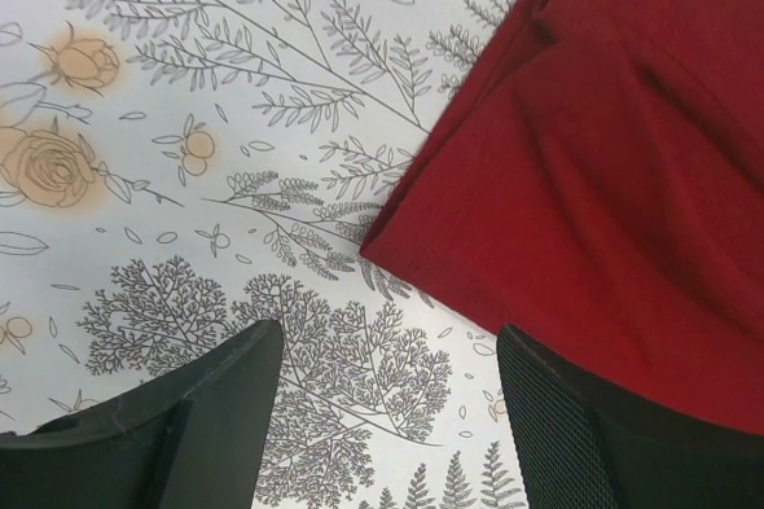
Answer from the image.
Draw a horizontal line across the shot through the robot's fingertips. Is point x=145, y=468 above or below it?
Below
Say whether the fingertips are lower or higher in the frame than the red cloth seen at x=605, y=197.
Lower
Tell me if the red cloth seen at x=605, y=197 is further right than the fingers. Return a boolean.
True
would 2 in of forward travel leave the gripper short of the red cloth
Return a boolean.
True
